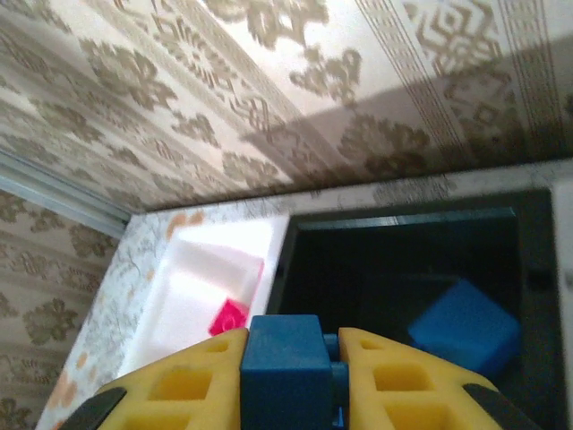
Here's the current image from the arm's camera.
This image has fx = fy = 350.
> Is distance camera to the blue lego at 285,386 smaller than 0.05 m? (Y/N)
N
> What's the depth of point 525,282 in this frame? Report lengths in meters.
0.11 m
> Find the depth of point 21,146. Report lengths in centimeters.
44 cm
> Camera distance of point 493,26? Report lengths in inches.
6 in
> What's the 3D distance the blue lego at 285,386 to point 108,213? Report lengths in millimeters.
588 mm
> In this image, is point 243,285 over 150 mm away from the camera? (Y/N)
Y
